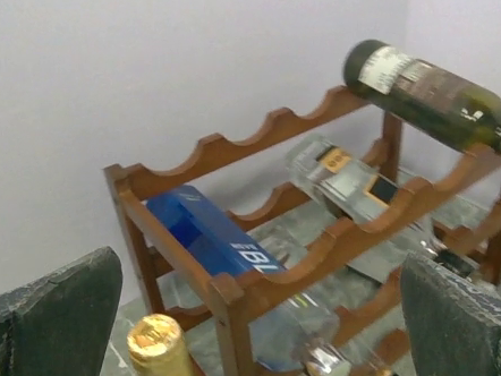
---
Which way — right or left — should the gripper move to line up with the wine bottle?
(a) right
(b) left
a
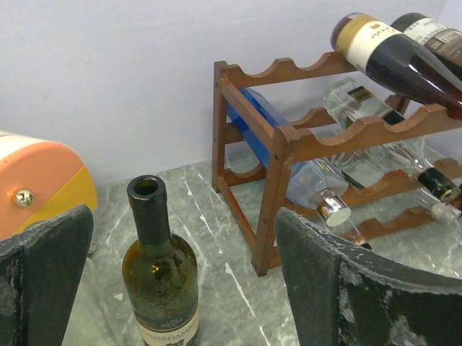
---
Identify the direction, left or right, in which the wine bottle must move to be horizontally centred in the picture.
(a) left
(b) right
b
